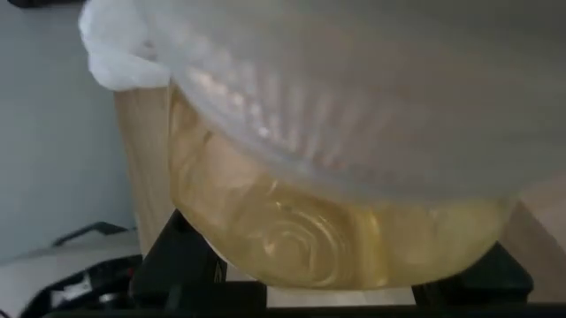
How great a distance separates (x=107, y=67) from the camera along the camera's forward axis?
40.6 cm

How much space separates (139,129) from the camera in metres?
0.37

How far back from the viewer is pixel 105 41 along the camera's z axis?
0.40 m

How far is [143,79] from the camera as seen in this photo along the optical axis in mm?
408

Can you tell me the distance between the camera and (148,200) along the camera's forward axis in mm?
326

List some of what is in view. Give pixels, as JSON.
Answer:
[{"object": "bottle", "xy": [336, 220]}]

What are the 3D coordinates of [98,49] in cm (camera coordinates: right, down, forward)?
(-25.2, -14.8, 39.9)

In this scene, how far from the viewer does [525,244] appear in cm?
30.8

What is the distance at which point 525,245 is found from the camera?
0.31m

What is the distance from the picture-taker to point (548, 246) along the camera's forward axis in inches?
11.35
